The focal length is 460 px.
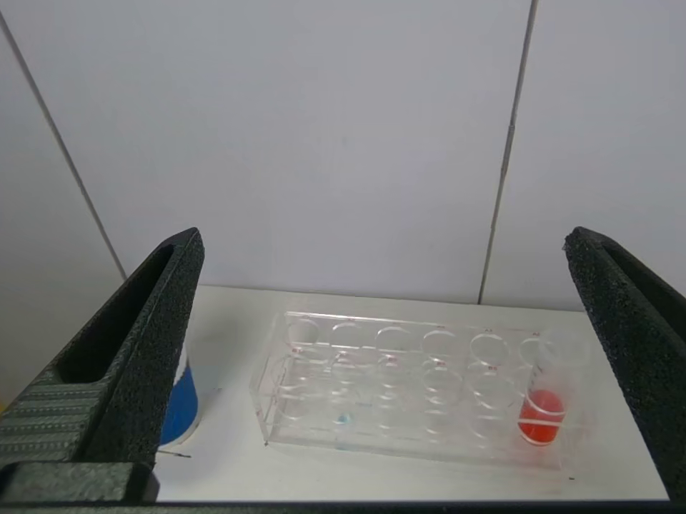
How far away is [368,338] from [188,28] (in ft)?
1.02

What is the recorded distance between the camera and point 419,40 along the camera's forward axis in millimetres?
334

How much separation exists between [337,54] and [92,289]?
1.484 feet

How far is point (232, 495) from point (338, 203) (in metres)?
0.26

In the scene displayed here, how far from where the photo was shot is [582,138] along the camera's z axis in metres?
0.36

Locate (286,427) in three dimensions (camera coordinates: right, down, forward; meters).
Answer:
(-0.047, 0.144, 0.391)

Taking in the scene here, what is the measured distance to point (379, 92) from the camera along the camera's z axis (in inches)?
14.26

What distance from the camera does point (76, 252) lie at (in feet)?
1.81

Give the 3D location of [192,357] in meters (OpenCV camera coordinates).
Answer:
(-0.151, 0.101, 0.468)

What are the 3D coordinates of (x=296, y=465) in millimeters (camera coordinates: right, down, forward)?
(-37, 168, 373)

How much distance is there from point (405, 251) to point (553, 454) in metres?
0.22

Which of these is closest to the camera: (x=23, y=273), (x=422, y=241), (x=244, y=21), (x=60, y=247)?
(x=244, y=21)

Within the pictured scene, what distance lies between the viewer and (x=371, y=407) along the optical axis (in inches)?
15.26

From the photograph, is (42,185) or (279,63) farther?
(42,185)

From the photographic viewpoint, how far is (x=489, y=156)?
383 millimetres

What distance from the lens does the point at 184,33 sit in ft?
1.16

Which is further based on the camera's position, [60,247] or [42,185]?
[60,247]

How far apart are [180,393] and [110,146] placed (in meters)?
0.24

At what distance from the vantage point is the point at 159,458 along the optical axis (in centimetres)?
38.5

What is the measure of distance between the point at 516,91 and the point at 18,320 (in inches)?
29.27

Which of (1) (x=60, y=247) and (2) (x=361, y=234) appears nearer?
(2) (x=361, y=234)

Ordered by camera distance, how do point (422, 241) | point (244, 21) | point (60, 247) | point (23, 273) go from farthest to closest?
point (23, 273)
point (60, 247)
point (422, 241)
point (244, 21)

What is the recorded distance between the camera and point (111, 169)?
17.83 inches
